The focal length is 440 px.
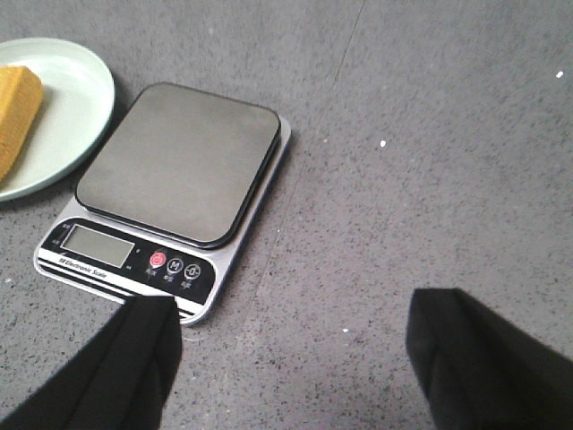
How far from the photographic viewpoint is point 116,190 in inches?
13.86

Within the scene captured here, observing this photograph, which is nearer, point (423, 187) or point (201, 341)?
point (201, 341)

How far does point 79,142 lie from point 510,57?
1.464 ft

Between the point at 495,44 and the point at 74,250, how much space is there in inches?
18.36

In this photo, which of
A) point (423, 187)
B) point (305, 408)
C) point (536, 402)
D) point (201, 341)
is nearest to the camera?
point (536, 402)

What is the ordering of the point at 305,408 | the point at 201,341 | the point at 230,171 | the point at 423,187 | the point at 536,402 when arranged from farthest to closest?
1. the point at 423,187
2. the point at 230,171
3. the point at 201,341
4. the point at 305,408
5. the point at 536,402

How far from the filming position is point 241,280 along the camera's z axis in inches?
13.63

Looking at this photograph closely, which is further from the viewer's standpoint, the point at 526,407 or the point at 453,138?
the point at 453,138

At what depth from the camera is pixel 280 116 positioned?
1.437ft

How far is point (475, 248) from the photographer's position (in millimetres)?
356

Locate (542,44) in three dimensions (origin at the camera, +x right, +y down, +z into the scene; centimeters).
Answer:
(28.1, -17.4, 48.3)

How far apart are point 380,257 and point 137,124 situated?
0.776 ft

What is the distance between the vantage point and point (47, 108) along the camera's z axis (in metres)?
0.440

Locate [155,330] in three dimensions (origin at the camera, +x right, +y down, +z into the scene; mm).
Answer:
(-26, 26, 91)

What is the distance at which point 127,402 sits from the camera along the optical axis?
0.072 m

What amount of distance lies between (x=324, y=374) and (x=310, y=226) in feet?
0.386

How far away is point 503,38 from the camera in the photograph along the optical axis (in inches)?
19.28

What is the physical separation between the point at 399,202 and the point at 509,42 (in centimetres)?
25.1

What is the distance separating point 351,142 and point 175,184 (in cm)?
17.0

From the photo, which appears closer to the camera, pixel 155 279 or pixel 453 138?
pixel 155 279

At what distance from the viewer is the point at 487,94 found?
0.446 m

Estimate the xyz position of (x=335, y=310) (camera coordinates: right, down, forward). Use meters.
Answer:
(0.039, 0.079, 0.332)

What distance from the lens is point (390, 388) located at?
30.2 centimetres
